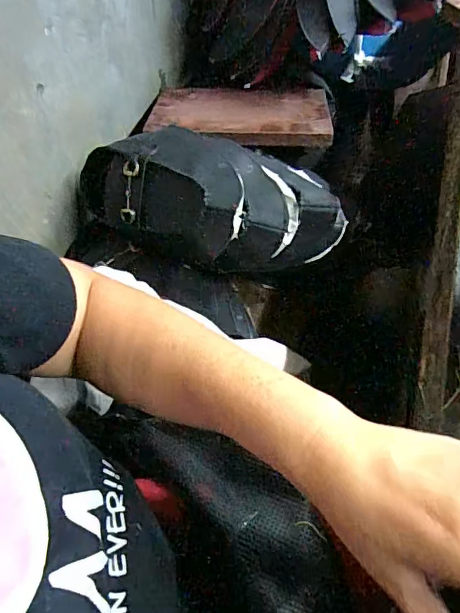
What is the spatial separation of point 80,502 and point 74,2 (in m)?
0.563

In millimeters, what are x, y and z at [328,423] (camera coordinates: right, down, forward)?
(54, 62, 251)

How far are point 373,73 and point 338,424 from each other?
77.8cm

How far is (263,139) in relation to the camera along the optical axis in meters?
0.666

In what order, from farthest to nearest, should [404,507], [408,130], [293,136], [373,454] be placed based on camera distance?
1. [408,130]
2. [293,136]
3. [373,454]
4. [404,507]

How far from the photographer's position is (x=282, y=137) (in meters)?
0.663

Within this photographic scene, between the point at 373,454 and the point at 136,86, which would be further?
the point at 136,86

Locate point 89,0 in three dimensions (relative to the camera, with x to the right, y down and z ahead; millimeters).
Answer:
(-178, -388, 560)

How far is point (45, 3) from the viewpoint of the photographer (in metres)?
0.502

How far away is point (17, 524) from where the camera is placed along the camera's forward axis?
0.224m

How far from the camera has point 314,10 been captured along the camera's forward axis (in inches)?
24.67

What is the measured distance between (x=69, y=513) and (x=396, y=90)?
2.896ft

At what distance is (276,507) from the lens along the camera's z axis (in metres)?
0.380

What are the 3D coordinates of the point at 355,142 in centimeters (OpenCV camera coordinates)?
(25.9, -34.3, 93.3)

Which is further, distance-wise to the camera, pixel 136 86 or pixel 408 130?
pixel 408 130

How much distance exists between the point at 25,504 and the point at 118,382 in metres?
0.115

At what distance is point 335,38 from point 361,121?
0.973 feet

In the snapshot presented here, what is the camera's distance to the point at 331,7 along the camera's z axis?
0.601m

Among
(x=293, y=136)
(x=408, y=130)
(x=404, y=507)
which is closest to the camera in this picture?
(x=404, y=507)

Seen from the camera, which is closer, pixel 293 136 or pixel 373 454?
pixel 373 454

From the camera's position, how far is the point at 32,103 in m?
0.518

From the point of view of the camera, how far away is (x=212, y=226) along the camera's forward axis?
19.95 inches

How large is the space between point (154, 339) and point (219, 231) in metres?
0.231
